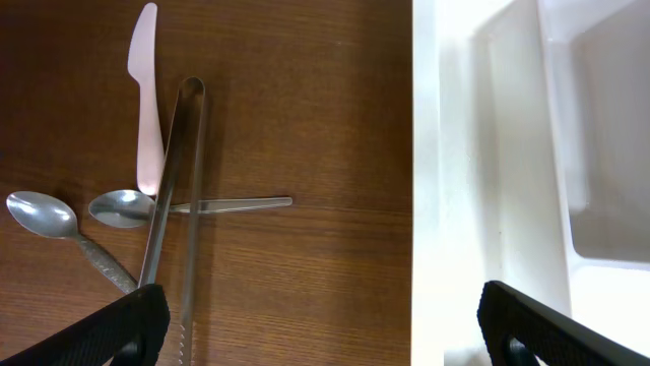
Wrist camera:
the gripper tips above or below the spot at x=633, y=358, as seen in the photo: above
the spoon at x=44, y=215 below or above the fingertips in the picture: above
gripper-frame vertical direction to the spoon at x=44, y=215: down
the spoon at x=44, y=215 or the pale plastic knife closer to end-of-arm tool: the spoon
